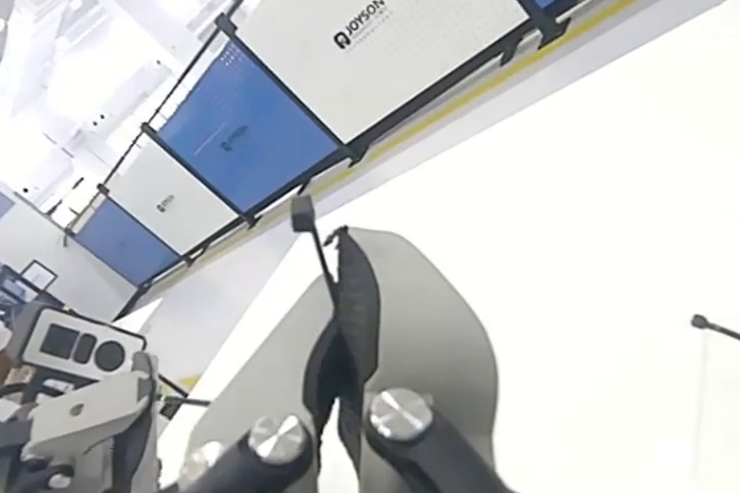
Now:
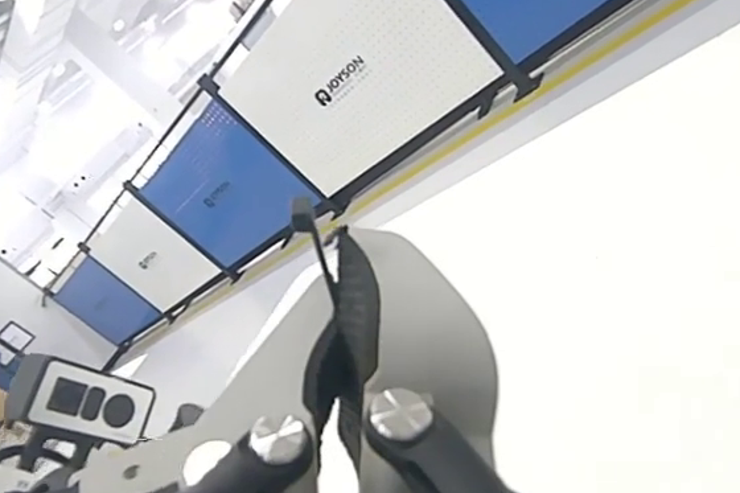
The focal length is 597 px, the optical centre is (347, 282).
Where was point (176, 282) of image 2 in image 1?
[194, 225]
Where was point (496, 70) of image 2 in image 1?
[521, 14]
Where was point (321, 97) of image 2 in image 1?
[340, 39]
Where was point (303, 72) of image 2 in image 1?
[322, 12]
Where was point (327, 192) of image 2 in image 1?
[344, 138]
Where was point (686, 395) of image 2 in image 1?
[623, 365]
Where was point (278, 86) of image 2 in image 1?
[296, 27]
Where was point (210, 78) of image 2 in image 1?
[228, 17]
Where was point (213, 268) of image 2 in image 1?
[230, 213]
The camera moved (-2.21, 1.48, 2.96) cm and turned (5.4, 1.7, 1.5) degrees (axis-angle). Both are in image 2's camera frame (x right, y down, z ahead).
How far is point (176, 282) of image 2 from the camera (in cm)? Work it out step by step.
In image 1: (194, 225)
Lens distortion: small
With the camera's turn undone = (194, 225) rotated by (-5.4, -1.7, -1.5) degrees = (175, 285)
Disparity in y = 285 - 282 = 3 px, too small to triangulate
Depth by eye ≈ 442.2 cm
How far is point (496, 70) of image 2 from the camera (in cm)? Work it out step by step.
In image 1: (521, 14)
Lens distortion: small
With the camera's turn undone = (521, 14) rotated by (-5.4, -1.7, -1.5) degrees = (490, 77)
Disparity in y = 77 - 70 = 7 px, too small to triangulate
Depth by eye ≈ 255.8 cm
